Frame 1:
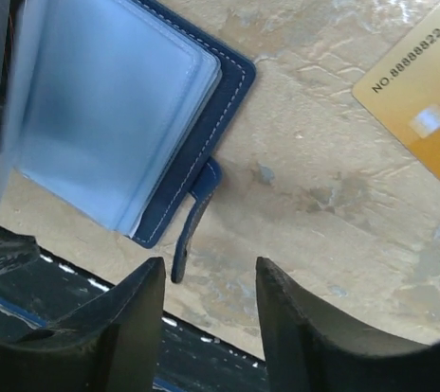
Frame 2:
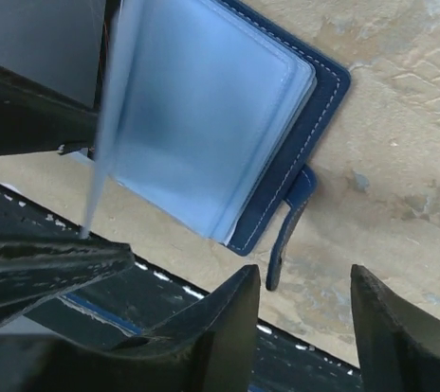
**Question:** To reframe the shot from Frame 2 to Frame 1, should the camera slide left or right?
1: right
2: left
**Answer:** 1: right

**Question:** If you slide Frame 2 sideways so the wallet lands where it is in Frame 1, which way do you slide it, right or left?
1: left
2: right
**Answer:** 1: left

